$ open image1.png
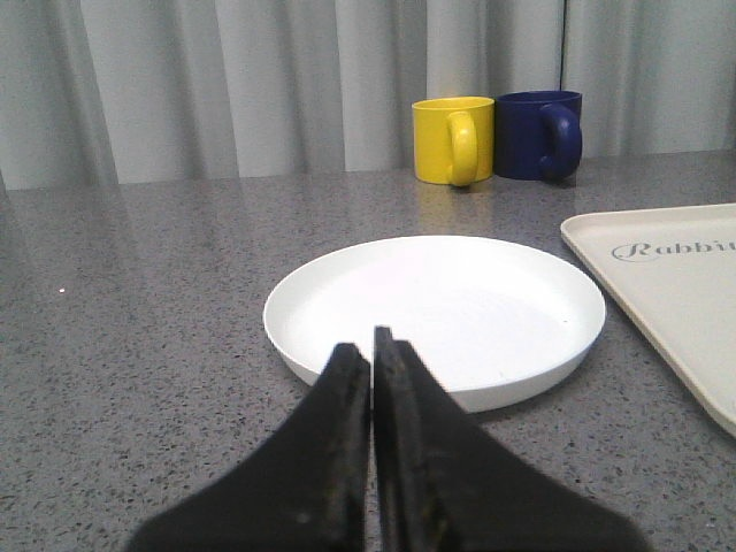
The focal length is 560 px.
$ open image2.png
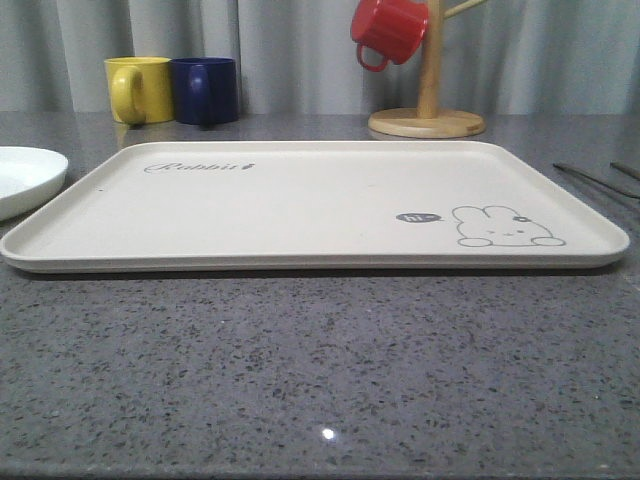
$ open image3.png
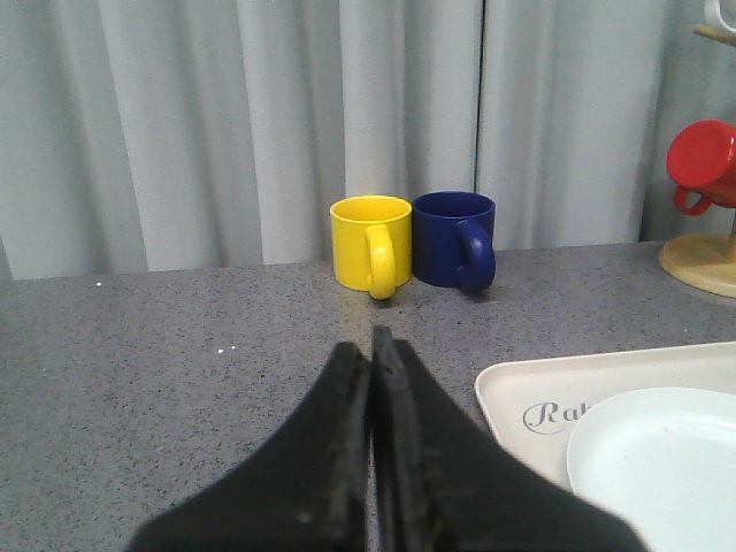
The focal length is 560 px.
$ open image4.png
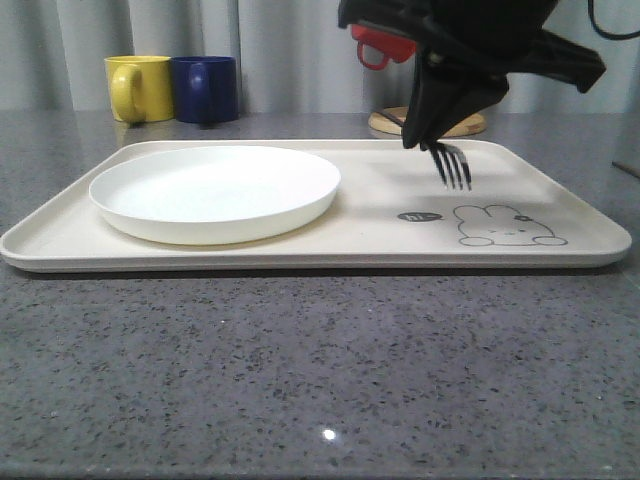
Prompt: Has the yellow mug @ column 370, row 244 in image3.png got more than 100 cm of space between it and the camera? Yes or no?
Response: no

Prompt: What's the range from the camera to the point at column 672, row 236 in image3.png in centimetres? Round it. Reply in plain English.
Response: 71 cm, roughly.

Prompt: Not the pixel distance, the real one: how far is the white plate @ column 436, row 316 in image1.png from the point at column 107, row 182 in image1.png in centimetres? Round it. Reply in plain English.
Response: Close to 58 cm.

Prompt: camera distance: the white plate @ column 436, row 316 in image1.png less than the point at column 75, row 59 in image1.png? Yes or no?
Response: yes

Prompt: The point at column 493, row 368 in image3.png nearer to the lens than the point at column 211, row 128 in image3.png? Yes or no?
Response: yes

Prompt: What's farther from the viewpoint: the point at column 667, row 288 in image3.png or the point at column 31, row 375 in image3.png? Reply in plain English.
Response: The point at column 667, row 288 in image3.png is farther.

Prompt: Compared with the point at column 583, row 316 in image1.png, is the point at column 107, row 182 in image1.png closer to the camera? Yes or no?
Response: no

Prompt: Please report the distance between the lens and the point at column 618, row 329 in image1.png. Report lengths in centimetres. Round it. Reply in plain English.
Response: That's 31 cm.

